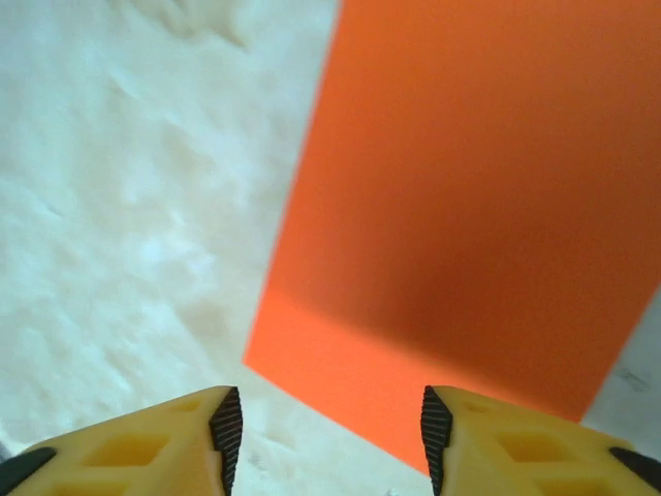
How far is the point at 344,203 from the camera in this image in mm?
124

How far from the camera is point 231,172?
0.142m

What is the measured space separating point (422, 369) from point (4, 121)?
0.238 m

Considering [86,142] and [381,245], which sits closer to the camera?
[381,245]

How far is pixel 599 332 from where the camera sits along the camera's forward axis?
0.317ft

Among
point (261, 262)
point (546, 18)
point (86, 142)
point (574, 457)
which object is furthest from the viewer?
point (86, 142)

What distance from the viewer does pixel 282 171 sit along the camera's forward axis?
0.435ft

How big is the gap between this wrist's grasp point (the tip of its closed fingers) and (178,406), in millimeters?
34

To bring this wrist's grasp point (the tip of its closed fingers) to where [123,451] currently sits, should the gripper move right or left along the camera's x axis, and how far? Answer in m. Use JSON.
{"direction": "left", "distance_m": 0.038}

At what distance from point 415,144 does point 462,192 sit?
0.018 metres

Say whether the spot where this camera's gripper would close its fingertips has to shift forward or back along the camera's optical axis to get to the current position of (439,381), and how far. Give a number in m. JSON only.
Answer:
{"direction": "forward", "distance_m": 0.024}

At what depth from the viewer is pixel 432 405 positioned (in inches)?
3.43

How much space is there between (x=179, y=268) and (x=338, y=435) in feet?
0.288

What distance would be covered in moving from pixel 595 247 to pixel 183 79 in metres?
0.142

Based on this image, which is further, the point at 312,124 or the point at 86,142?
the point at 86,142

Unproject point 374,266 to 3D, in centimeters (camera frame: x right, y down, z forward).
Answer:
(1.3, 0.4, 12.2)

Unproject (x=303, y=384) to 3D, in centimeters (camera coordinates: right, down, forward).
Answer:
(-1.0, 4.6, 14.1)

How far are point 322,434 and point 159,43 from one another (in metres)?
0.154

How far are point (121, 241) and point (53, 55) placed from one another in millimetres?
91

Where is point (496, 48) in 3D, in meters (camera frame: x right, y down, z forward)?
(0.040, -0.050, 0.098)

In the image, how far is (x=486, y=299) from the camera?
10.8 centimetres

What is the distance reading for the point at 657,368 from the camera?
3.64 inches

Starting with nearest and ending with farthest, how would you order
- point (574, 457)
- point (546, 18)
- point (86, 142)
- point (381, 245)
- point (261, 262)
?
point (574, 457) → point (546, 18) → point (381, 245) → point (261, 262) → point (86, 142)

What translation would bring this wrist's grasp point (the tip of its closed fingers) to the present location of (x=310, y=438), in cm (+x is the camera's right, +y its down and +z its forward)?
(-0.8, 3.0, 4.9)

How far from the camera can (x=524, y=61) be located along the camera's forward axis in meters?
0.096

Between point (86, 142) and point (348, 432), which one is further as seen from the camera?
point (86, 142)

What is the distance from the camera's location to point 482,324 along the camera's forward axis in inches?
4.31
